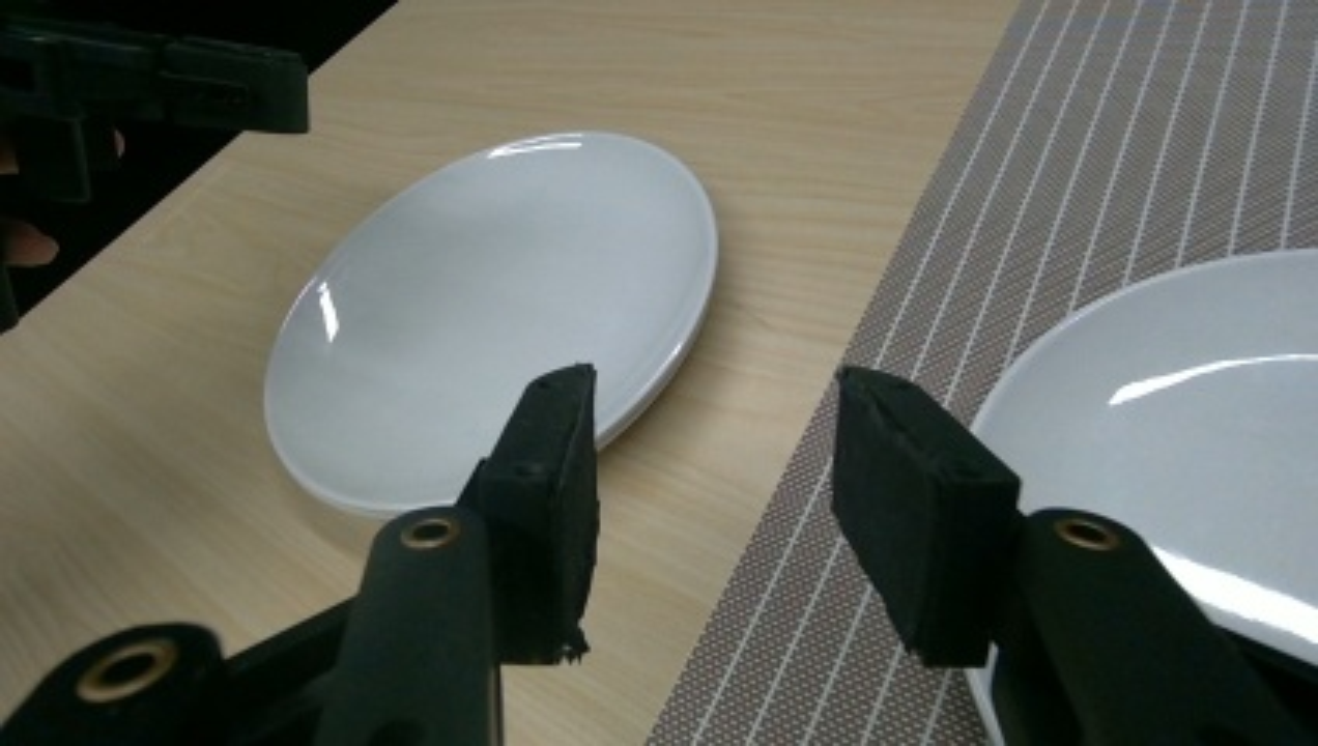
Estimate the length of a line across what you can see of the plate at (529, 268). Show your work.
True size ≈ 19.7 cm
Opposite edges: (264, 402), (715, 233)
Size in pixels = √((715 − 264)² + (402 − 233)²) = 482 px
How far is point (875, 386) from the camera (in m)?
0.093
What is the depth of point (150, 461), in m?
0.315
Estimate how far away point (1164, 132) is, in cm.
25.7
